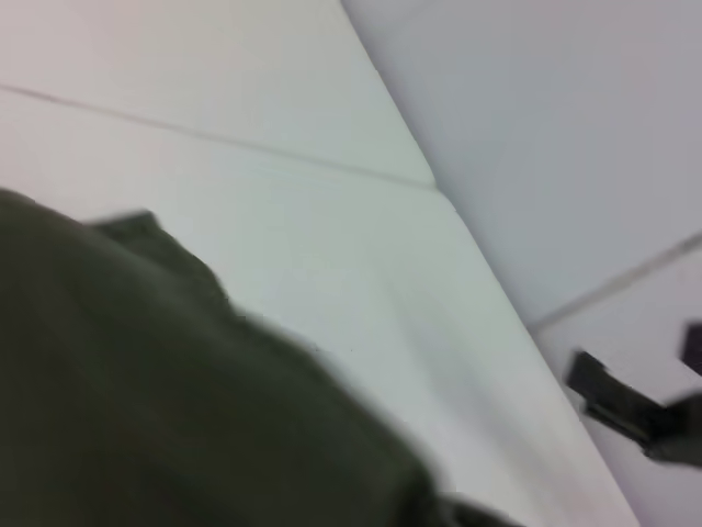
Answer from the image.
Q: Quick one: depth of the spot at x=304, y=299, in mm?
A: About 396 mm.
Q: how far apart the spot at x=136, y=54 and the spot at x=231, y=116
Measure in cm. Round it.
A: 7 cm or so.
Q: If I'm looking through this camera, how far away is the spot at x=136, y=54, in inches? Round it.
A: It's about 16 in away.
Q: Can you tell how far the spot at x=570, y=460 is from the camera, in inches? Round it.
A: About 22 in.
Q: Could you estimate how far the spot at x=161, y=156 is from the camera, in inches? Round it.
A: I'd say 14 in.
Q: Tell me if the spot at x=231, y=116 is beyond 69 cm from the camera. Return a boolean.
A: False
